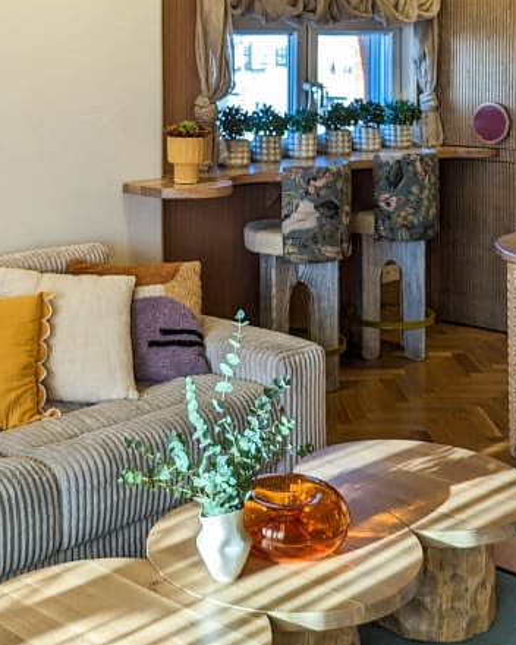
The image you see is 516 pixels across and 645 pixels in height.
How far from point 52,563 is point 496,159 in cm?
394

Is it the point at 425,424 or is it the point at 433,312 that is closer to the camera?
the point at 425,424

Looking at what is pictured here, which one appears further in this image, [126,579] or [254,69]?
[254,69]

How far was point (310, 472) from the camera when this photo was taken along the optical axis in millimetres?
3476

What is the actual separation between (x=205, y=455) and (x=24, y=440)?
99 cm

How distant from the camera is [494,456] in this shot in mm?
4680

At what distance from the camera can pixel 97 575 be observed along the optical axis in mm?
2752

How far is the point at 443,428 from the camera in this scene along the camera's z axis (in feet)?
16.5

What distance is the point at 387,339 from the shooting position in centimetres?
647

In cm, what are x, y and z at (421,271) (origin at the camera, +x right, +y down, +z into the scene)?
(82, -26, 599)

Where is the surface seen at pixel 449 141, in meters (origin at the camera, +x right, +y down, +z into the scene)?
(1.07, -1.02, 6.65)

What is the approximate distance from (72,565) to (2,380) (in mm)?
979

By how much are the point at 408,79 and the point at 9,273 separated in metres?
3.37

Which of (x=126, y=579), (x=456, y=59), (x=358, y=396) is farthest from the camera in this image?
(x=456, y=59)

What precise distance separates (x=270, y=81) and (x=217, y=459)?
3.58 meters

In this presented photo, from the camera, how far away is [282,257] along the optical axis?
5.34 meters

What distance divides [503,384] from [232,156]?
65.2 inches

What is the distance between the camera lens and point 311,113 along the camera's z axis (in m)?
5.58

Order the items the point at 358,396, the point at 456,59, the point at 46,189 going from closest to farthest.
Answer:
the point at 46,189 → the point at 358,396 → the point at 456,59

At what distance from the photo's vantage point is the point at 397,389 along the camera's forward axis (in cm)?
560

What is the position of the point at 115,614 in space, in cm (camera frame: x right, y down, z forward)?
(-30, 61, 256)

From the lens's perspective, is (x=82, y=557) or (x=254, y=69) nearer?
(x=82, y=557)

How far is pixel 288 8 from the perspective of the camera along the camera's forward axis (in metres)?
5.59
